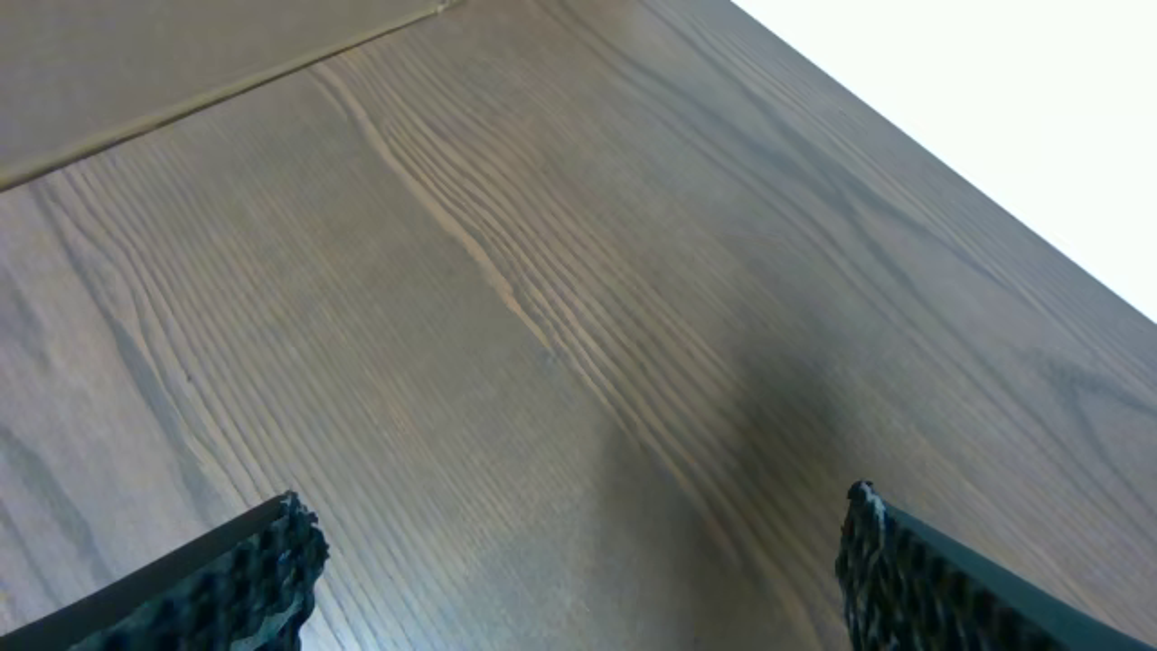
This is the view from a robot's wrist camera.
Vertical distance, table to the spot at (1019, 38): 9.7 centimetres.
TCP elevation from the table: 21.7 centimetres.
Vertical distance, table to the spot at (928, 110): 2.3 centimetres.
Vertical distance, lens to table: 31.6 centimetres.
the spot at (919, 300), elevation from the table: 0.0 centimetres.
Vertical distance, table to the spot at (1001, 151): 3.2 centimetres.
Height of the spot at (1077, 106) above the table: 8.5 centimetres.
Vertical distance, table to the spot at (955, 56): 6.6 centimetres.
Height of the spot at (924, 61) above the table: 5.0 centimetres.
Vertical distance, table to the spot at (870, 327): 0.0 centimetres.
